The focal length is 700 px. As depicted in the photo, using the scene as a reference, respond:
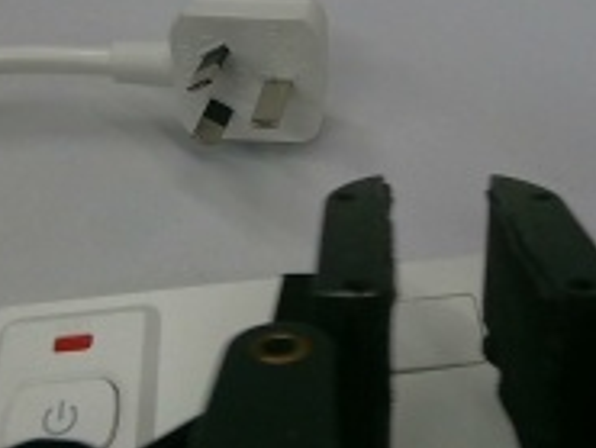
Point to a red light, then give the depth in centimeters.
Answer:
(75, 343), 13.1 centimeters

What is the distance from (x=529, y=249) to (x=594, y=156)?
0.112 meters

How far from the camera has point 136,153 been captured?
191 mm

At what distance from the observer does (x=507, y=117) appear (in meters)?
0.187

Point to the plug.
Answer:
(249, 59)

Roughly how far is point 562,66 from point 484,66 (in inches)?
0.89

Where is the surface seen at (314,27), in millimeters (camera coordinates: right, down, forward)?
(4, -46, 163)

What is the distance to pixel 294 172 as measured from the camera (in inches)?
7.20

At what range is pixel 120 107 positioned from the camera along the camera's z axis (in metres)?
0.202

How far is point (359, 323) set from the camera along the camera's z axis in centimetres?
7.4

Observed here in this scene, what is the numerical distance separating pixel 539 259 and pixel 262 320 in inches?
2.59

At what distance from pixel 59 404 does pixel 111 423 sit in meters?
0.010

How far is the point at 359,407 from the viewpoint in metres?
0.077

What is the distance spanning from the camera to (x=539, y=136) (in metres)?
0.182

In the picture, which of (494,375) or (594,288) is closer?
(594,288)

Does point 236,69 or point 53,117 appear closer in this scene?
point 236,69

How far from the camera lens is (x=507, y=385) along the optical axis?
0.287ft

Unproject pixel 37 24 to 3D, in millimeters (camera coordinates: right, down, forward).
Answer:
(-81, -63, 225)

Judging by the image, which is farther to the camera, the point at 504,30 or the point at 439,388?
the point at 504,30
